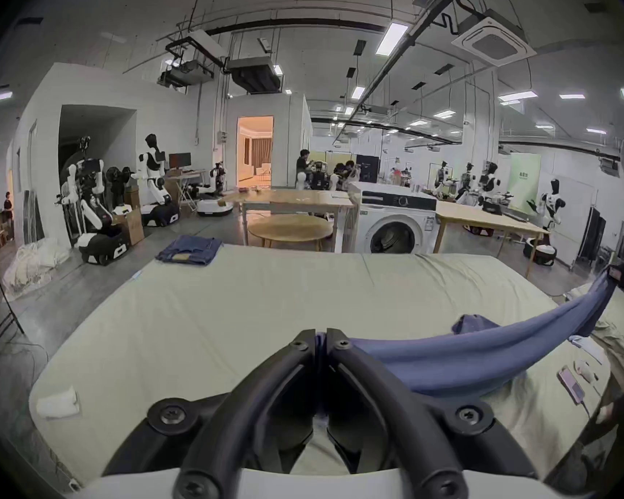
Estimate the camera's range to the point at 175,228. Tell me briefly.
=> Estimated at 2.85 metres.
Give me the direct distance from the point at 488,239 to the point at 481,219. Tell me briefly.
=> About 2.86 metres, straight-line.
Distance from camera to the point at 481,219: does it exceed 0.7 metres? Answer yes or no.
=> Yes.
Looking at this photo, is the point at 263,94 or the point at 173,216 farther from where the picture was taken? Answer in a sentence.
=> The point at 263,94 is the farther one.
